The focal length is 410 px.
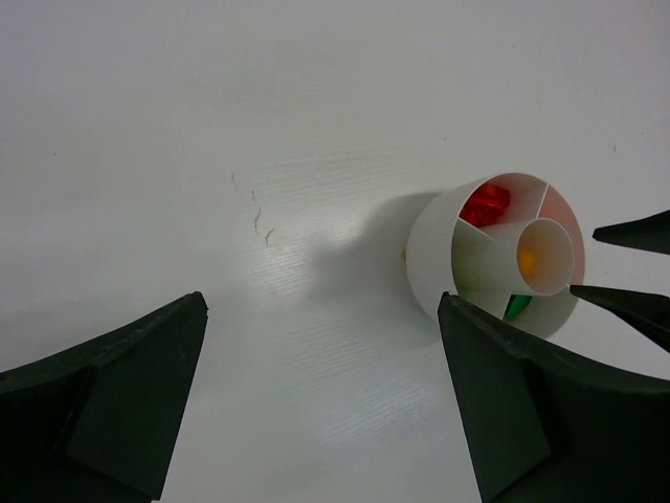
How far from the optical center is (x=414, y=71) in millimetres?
430

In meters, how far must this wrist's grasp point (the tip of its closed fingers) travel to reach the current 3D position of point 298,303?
0.23

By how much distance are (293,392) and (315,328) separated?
0.06 metres

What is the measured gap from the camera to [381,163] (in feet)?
1.34

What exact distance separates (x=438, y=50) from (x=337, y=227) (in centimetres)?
22.9

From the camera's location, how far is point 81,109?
321mm

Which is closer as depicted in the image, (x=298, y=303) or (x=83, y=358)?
(x=83, y=358)

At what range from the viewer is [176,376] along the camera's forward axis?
0.12 meters

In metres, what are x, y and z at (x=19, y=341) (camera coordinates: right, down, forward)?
(-0.235, 0.066, 0.299)

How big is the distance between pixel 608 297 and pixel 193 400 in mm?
318

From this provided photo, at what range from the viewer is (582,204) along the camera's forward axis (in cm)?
50.4

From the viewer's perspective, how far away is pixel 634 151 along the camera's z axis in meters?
0.54

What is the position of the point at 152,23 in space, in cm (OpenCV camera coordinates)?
(-15.8, -19.3, 34.3)

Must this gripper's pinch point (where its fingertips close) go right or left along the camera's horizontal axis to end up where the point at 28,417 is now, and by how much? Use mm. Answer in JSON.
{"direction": "left", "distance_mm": 44}

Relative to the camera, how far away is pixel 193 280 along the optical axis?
343 millimetres

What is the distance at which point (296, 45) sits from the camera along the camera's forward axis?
1.268ft

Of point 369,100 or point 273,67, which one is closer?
point 273,67

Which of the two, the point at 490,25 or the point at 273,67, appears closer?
the point at 273,67

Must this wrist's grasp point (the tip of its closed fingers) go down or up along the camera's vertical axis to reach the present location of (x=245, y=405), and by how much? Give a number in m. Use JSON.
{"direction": "down", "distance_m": 0.113}

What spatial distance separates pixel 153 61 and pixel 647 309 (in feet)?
1.31

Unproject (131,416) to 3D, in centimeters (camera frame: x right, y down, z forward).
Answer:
(-5.0, 3.9, 9.7)

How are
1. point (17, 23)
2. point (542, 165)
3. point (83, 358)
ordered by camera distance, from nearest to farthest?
1. point (83, 358)
2. point (17, 23)
3. point (542, 165)

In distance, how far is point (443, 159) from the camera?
43.6cm

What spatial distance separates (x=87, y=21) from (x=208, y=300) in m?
0.24

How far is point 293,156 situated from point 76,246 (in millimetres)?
193

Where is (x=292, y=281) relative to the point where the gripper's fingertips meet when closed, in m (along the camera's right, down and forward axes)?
(-0.035, 0.008, 0.224)

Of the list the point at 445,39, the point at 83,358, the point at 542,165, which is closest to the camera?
the point at 83,358
